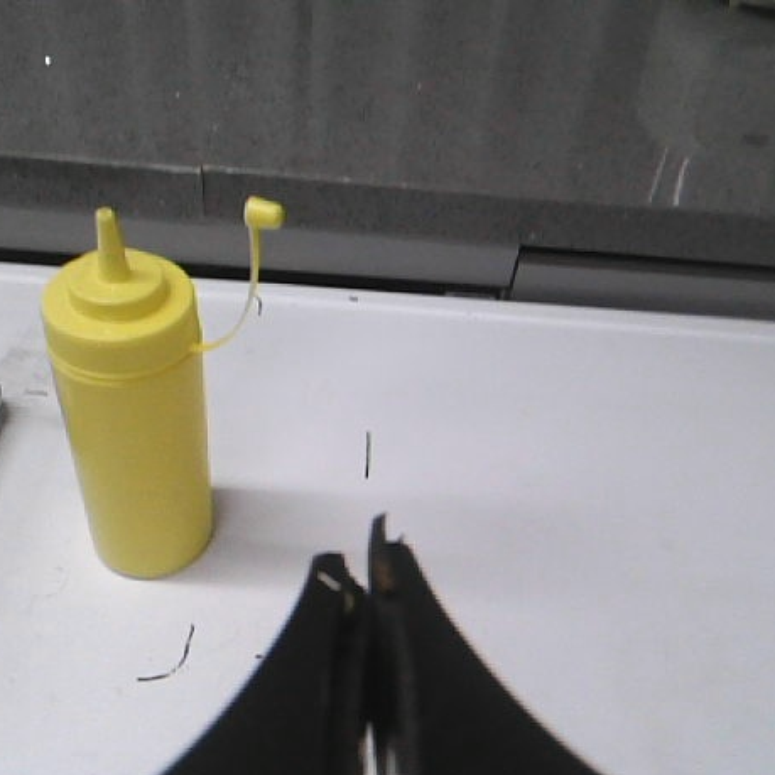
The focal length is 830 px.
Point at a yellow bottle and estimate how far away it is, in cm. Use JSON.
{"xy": [120, 304], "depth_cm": 31.8}
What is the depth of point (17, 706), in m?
0.38
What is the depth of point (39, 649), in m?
0.40
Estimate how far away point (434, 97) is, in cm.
66.2
